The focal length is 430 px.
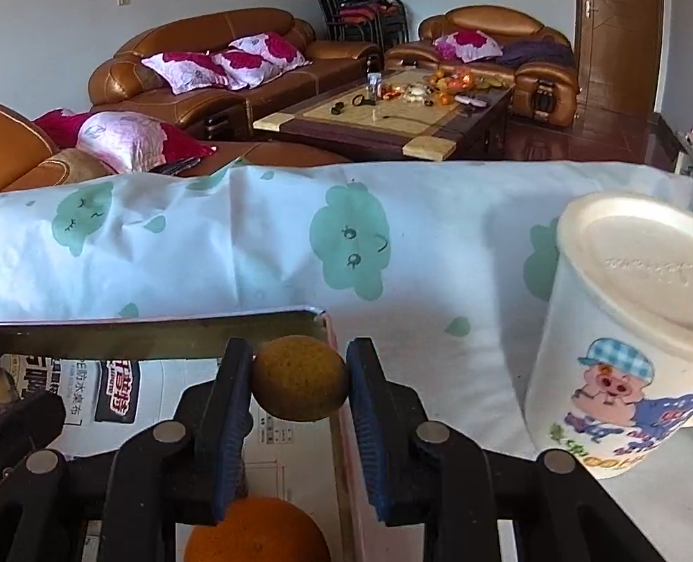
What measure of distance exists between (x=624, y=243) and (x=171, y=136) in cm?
145.7

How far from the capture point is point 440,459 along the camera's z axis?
75mm

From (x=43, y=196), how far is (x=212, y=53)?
2643mm

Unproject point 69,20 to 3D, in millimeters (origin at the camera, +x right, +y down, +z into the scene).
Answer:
(-1633, -1551, 1795)

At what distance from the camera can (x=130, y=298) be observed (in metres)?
0.230

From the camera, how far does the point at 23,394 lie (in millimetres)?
179

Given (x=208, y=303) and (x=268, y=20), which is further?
(x=268, y=20)

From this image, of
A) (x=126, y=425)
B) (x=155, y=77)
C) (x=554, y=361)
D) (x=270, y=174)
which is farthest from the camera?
(x=155, y=77)

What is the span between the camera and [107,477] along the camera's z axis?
0.068m

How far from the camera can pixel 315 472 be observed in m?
0.168

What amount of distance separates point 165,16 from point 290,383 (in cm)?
320.4

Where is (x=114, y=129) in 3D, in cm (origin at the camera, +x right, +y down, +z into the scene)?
(-73.0, -47.2, 114.1)

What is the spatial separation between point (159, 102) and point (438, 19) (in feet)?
9.007

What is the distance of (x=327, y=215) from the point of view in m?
0.237

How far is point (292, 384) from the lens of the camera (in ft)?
0.355

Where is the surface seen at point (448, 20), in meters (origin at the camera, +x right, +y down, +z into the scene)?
(0.990, -2.304, 3.248)

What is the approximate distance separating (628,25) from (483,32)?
61.33 inches

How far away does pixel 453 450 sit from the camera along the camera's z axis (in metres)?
0.077

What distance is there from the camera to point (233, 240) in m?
0.233

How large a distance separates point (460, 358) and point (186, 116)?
193.8 cm

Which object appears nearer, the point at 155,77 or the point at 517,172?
the point at 517,172

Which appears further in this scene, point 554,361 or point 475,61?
point 475,61

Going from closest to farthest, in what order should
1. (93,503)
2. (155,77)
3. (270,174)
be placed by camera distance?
(93,503) → (270,174) → (155,77)
